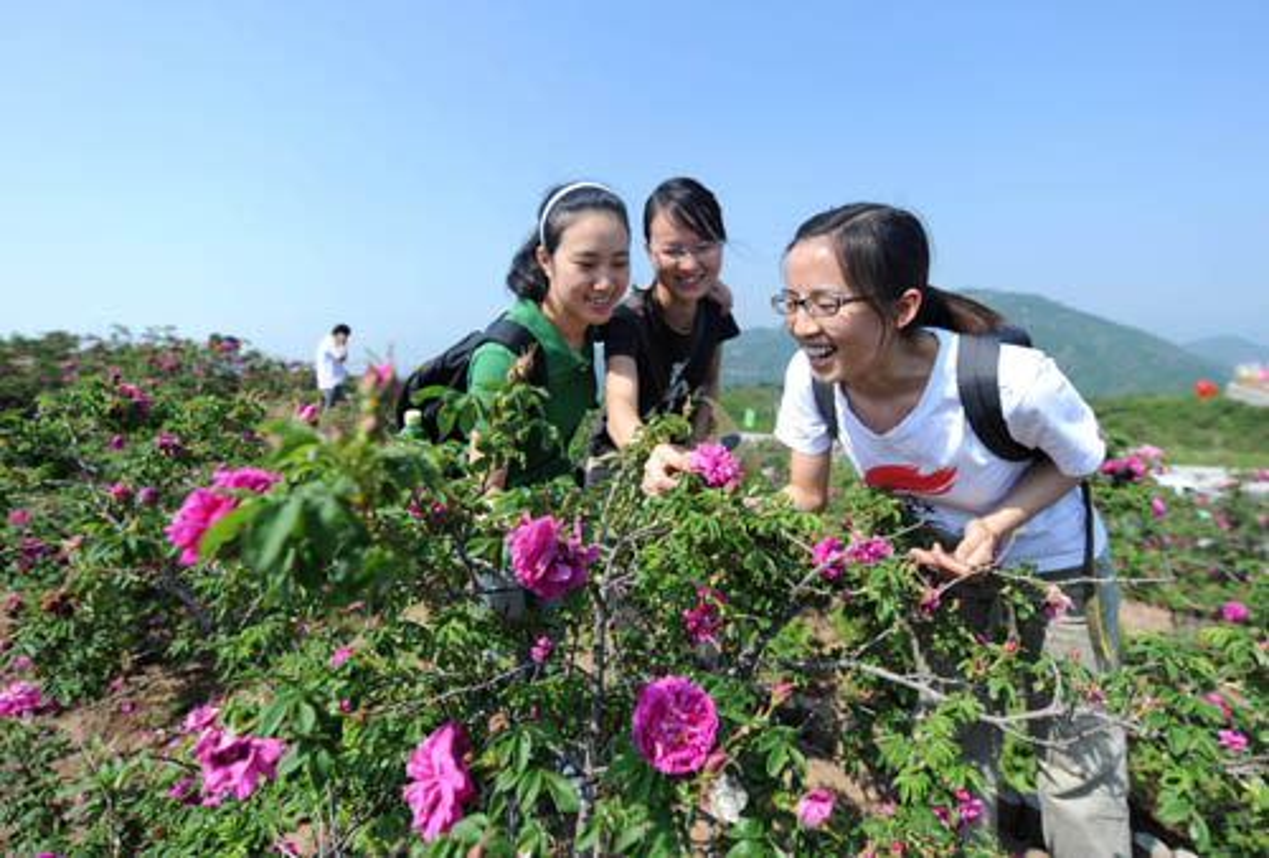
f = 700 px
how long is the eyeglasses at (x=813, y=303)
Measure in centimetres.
Somewhere around 14.1 centimetres.
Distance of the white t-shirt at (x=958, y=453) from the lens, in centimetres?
It's about 112.8 centimetres away.
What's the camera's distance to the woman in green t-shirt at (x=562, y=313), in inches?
Looks like 50.6 inches.
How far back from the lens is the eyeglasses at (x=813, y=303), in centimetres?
105.0 centimetres from the camera.
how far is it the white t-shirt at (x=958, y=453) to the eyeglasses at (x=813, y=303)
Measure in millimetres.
I'd say 350 millimetres.
